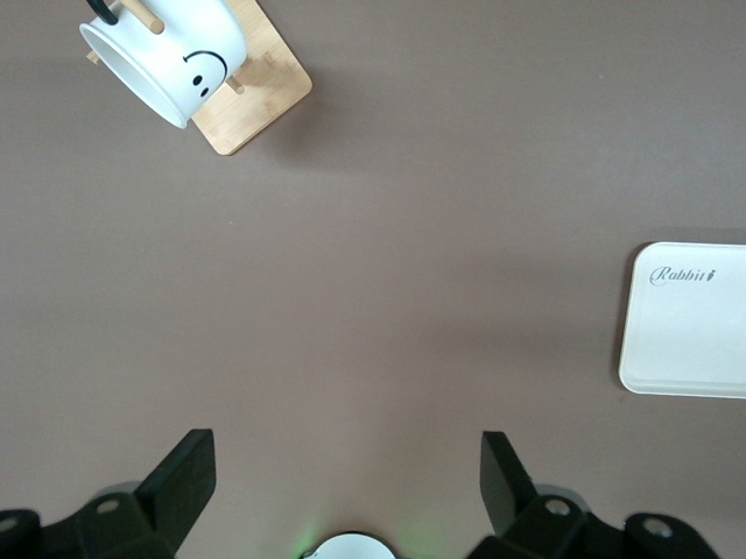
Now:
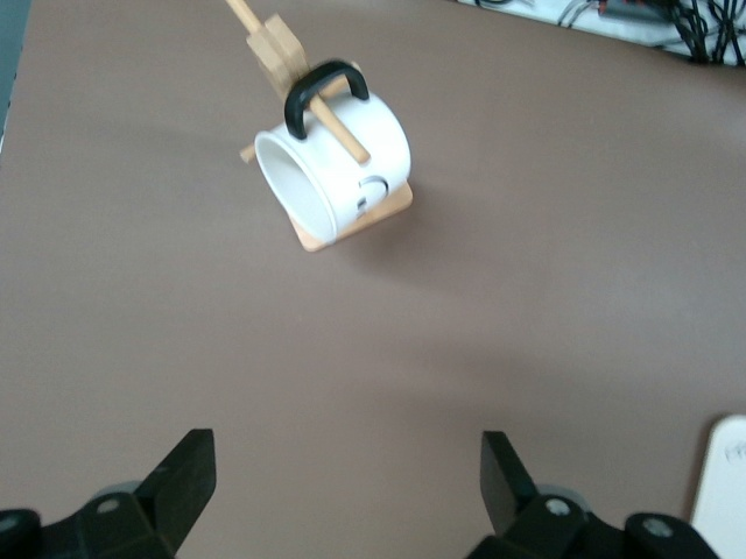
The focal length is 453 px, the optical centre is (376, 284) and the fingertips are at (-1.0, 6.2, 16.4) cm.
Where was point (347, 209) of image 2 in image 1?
[183, 89]
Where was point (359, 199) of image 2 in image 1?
[194, 77]
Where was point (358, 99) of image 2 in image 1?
out of view
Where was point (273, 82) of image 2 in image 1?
out of view
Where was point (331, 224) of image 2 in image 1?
[174, 110]
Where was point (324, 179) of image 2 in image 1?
[144, 61]
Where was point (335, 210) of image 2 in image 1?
[168, 92]
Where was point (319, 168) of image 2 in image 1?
[136, 50]
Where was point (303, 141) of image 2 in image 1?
[114, 25]
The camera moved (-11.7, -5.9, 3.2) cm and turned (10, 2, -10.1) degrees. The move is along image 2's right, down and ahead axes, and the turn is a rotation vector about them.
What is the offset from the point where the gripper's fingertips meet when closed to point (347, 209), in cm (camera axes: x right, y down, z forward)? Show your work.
Same point in image 1: (183, 89)
Lens distortion: small
Without the rotation = (183, 89) rotated by (-10, -2, 10.1) degrees = (206, 145)
Shift in x = 206 − 347 = -141 px
Pixels from centre = 206 − 376 = -170 px
Depth = (focal length × move right − pixels from centre × move ahead) / shift = (453 × (-11.7) − (-170) × 3.2) / (-141) = (-5300.1 − (-544)) / (-141) = -4756.1 / (-141) = 33.7 cm
Right of the camera = (x − centre x) × depth / focal length = (347 − 376) × 33.7 / 453 = -2.2 cm
Down from the camera = (y − centre y) × depth / focal length = (209 − 284) × 33.7 / 453 = -5.6 cm
From the fingertips = (right, down, depth) − fingertips = (-2.2, -5.6, 33.7) − (-1.0, 6.2, 16.4) = (-1.2, -11.8, 17.3) cm
If I closed now, would that point be between the fingertips? no
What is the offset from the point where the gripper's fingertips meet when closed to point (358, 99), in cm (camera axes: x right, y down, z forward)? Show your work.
Same point in image 1: out of view, so can't triangulate
Estimated depth ≈ 32.6 cm
Right of the camera = (x − centre x) × depth / focal length = (358 − 376) × 32.6 / 453 = -1.3 cm
Down from the camera = (y − centre y) × depth / focal length = (99 − 284) × 32.6 / 453 = -13.3 cm
From the fingertips = (right, down, depth) − fingertips = (-1.3, -13.3, 32.6) − (-1.0, 6.2, 16.4) = (-0.3, -19.5, 16.2) cm
If I closed now, would that point be between the fingertips? no
